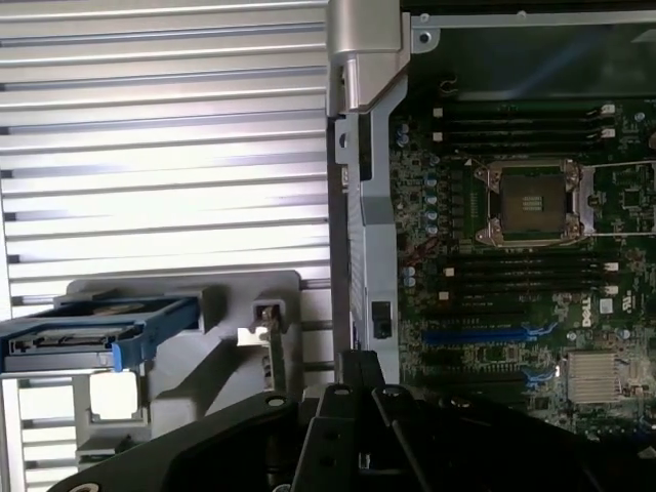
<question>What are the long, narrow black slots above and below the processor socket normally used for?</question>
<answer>They are normally used to hold memory modules.</answer>
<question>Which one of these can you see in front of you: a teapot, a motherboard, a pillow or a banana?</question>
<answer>Motherboard</answer>
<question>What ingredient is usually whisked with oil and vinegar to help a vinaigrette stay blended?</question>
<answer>Mustard</answer>
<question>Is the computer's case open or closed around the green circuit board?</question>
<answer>The case is open, so the circuit board is exposed.</answer>
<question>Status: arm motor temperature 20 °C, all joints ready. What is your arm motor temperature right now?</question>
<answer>20 °C</answer>
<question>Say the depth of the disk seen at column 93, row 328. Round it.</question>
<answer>Roughly 10in</answer>
